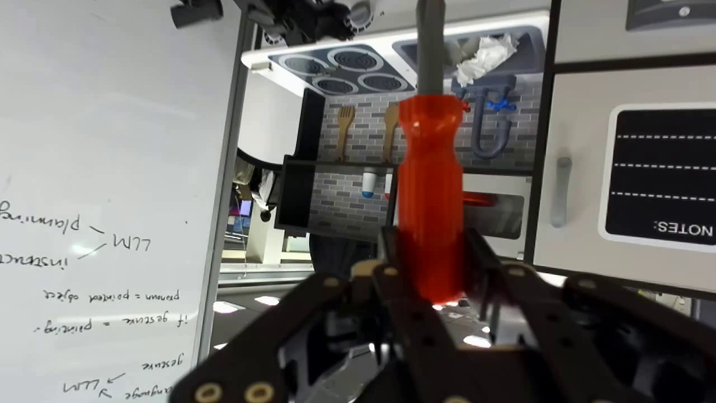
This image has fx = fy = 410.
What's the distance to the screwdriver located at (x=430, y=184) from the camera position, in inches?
Roughly 6.1 inches.
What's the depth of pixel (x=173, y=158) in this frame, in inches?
I'd estimate 45.5 inches.
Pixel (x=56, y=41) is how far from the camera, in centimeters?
It's 95.0 centimeters away.
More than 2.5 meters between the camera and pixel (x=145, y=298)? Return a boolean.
false
